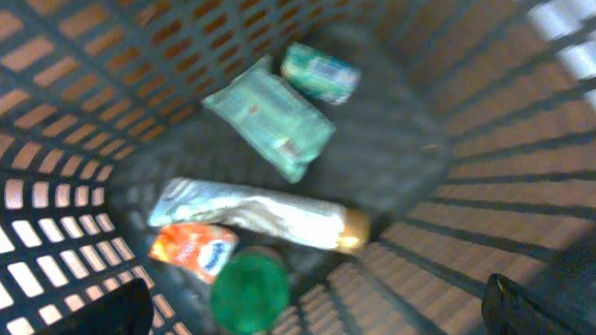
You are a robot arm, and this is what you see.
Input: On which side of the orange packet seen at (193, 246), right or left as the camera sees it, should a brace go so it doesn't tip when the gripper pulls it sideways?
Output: right
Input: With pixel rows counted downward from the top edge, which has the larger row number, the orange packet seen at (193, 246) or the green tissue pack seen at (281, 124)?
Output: the orange packet
